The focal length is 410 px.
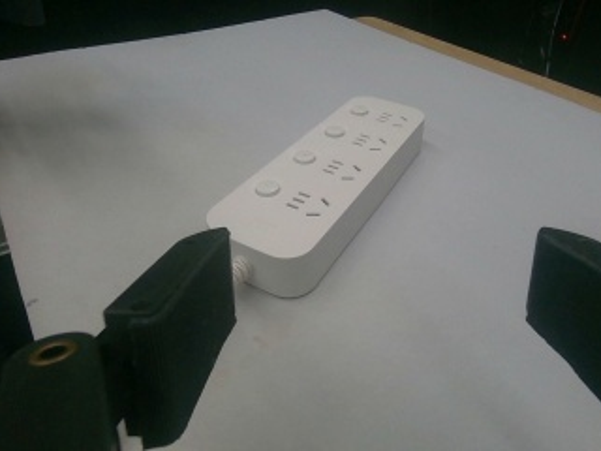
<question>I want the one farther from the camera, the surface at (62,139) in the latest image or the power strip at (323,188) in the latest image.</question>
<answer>The surface at (62,139) in the latest image.</answer>
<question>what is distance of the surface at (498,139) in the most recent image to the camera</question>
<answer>14.4 in.</answer>
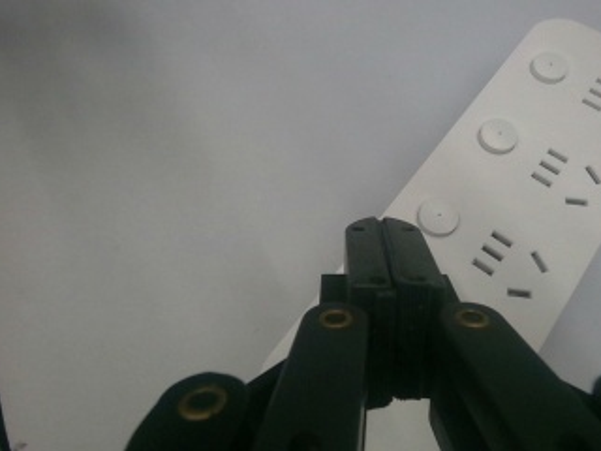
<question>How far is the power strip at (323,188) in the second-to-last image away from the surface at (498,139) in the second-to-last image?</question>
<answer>8.3 in.</answer>
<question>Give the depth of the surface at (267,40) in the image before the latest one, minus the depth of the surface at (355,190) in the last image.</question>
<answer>15.3 in.</answer>
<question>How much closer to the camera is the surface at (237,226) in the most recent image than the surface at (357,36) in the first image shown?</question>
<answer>16.3 in.</answer>
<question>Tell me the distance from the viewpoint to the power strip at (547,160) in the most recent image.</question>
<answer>5.9 in.</answer>
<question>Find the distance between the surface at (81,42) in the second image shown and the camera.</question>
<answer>9.4 in.</answer>
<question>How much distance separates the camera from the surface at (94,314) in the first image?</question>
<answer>8.7 in.</answer>
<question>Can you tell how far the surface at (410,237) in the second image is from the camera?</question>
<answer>3.8 in.</answer>
